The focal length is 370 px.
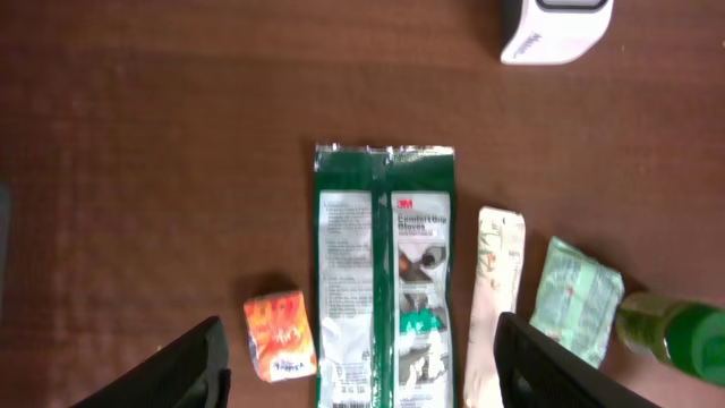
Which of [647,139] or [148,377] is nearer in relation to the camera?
[148,377]

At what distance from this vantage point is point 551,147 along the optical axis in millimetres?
397

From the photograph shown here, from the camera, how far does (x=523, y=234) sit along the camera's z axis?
36.9 cm

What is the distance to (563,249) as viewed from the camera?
1.197ft

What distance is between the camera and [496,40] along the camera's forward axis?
395 millimetres

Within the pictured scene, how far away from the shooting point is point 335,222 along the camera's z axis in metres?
0.35

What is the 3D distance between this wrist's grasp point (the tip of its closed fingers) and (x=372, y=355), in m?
0.27

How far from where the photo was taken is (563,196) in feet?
1.30

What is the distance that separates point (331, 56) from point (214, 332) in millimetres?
340

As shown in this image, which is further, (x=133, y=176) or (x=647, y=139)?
(x=647, y=139)

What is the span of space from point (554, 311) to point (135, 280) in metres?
0.40

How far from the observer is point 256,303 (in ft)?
1.08

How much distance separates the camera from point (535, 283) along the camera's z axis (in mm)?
386

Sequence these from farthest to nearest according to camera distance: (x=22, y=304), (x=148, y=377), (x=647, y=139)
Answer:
(x=647, y=139) → (x=22, y=304) → (x=148, y=377)

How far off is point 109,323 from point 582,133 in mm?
516

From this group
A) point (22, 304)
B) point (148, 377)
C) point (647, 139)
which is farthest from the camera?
point (647, 139)

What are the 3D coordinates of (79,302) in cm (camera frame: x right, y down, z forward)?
(-26.1, 8.9, 33.4)

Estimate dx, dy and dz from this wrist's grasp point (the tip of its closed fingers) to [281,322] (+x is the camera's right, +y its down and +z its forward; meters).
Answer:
(-0.072, 0.071, 0.231)

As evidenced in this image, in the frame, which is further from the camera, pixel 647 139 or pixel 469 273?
pixel 647 139

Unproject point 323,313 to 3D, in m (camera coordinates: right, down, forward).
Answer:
(-0.038, 0.101, 0.344)

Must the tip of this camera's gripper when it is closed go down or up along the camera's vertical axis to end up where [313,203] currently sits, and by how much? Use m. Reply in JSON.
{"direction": "up", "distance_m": 0.035}

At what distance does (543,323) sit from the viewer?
14.19 inches

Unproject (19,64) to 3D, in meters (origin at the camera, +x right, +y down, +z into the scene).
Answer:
(-0.320, -0.131, 0.339)

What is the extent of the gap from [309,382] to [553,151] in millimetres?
348

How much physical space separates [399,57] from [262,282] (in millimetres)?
267

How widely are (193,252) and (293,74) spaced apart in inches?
7.86

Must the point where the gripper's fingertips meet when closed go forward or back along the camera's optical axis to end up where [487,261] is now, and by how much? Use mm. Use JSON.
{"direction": "forward", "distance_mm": 241}
